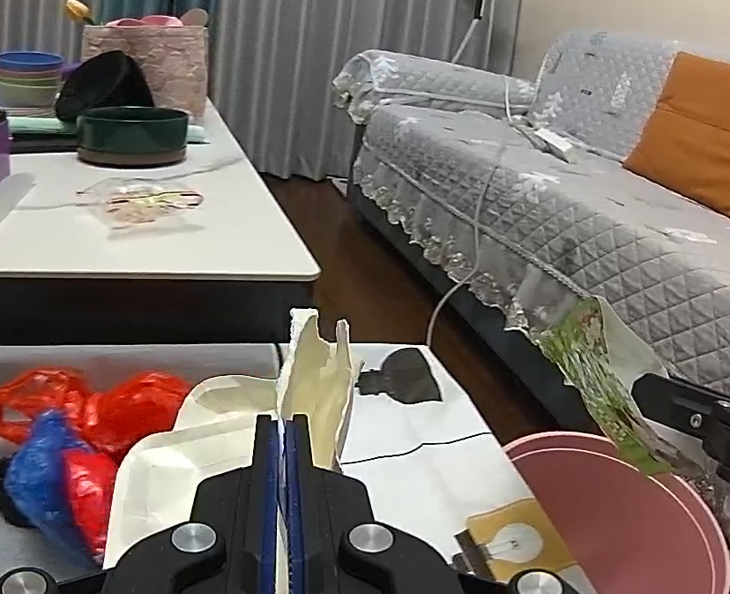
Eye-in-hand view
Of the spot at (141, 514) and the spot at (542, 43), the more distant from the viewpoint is the spot at (542, 43).
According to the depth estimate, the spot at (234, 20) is 1.92 m from the camera.
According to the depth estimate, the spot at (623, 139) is 1.50 m from the camera.
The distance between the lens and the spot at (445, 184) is 1.24 m.
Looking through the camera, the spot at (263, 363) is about 0.38 m away.
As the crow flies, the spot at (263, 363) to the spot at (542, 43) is 2.25 m.
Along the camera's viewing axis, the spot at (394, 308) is 1.32 m out.
